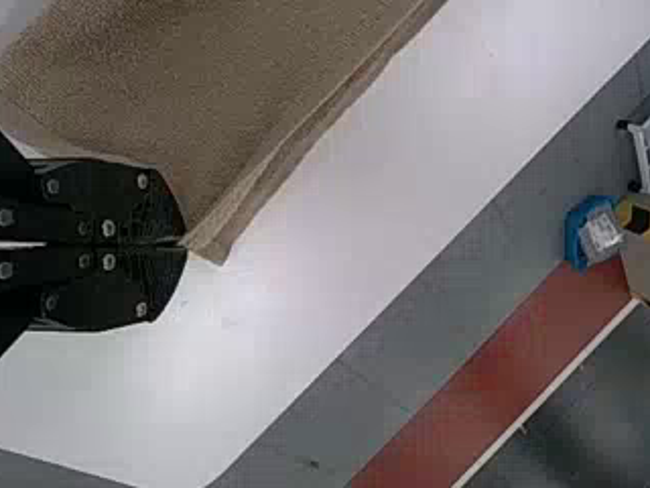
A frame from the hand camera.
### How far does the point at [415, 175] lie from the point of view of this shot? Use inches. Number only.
14.7

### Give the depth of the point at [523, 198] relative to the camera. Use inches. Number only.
66.8

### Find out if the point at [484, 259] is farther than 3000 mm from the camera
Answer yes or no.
no

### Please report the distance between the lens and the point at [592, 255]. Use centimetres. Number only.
188.6

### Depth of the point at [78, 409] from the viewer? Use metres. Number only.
0.325

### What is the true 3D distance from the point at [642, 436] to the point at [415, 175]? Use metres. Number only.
4.851

